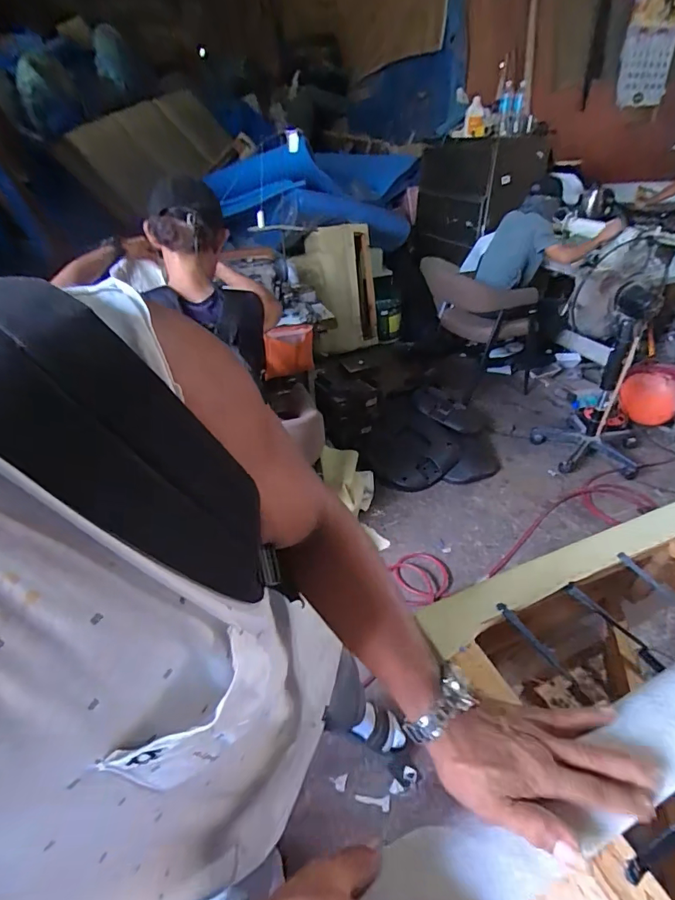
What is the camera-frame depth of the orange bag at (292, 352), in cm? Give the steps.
Edges: (289, 325), (289, 377)
Actual size across the view: about 20.9 cm
Apparent size = 377 - 325 = 52 px
Focal length: about 440 px
Distance = focal length * actual size / apparent size = 440 * 20.9 / 52 = 176.8 cm
